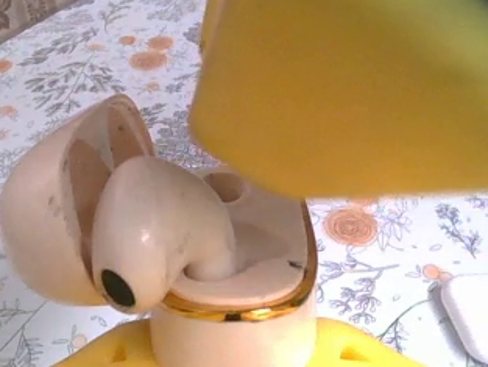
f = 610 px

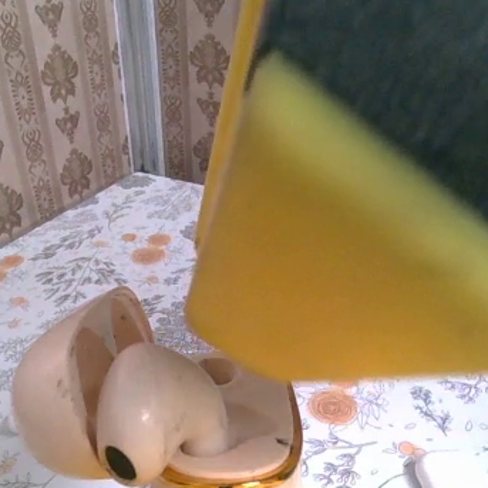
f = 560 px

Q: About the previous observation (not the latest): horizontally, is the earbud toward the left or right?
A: left
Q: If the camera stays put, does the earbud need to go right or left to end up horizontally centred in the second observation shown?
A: right
